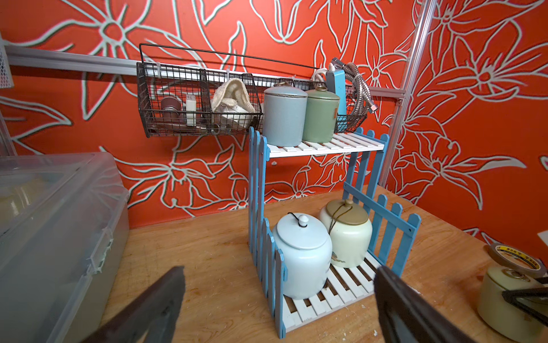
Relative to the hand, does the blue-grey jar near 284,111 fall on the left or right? right
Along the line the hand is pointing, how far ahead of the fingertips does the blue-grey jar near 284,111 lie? 0.258m
